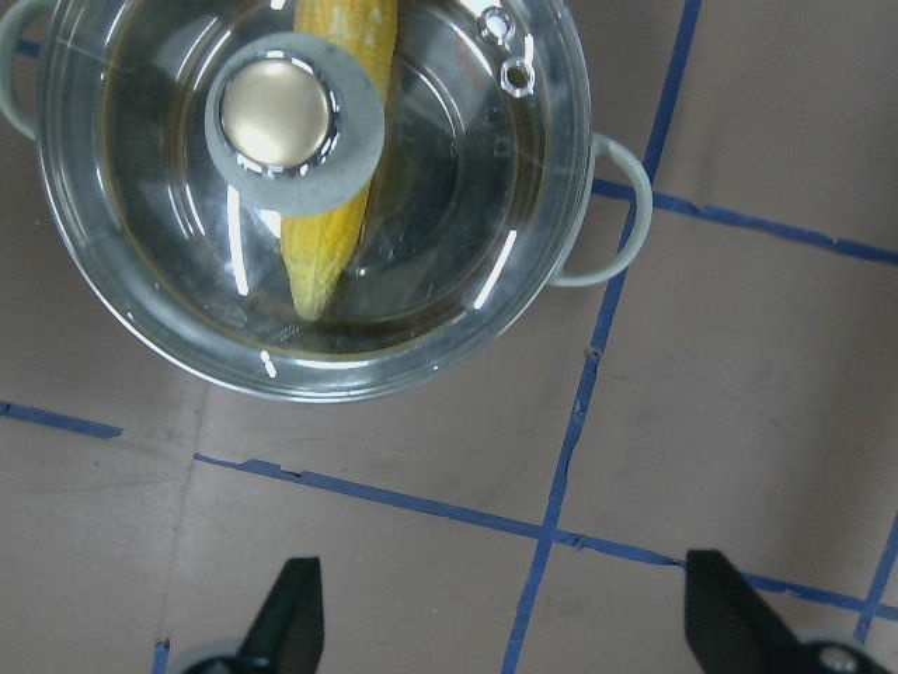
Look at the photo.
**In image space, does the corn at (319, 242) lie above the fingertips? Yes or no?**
Yes.

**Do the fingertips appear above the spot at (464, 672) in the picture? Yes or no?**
Yes.

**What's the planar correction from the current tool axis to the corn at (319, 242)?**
The in-plane displacement from the gripper axis to the corn at (319, 242) amounts to 81 mm to the left and 87 mm up.

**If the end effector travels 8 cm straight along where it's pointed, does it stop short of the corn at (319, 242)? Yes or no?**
Yes.

